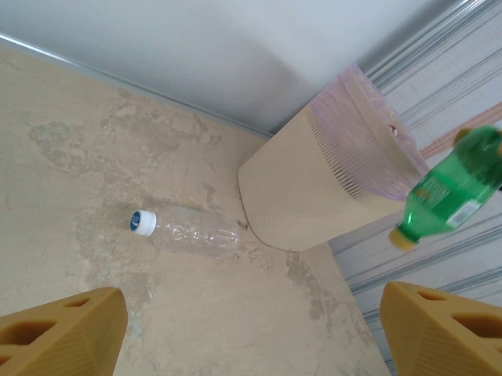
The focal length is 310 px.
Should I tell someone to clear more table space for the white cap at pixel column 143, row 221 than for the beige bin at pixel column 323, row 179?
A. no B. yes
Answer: A
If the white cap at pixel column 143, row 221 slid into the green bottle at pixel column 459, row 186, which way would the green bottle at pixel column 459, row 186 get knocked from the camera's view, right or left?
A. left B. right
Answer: B
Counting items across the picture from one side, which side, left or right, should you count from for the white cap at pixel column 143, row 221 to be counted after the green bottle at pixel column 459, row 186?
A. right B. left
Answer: A
